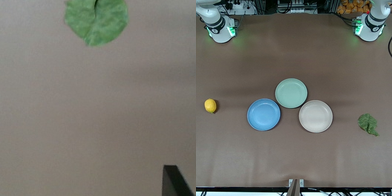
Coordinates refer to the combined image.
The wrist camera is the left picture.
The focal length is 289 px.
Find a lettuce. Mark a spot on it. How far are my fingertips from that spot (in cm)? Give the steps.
Where the fingertips would meet: at (78, 178), depth: about 16.4 cm
Lettuce: at (96, 13), depth: about 51.2 cm
Ahead = object depth - fingertip depth = 51.2 - 16.4 = 34.8 cm
Right of the fingertips: about 0.9 cm
Down from the fingertips: about -16.2 cm
Straight-line distance = sqrt(ahead^2 + right^2 + down^2) = sqrt(34.8^2 + 0.9^2 + (-16.2)^2) = 38.4 cm
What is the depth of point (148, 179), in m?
0.597
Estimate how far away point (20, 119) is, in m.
0.562
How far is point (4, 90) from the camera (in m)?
0.548
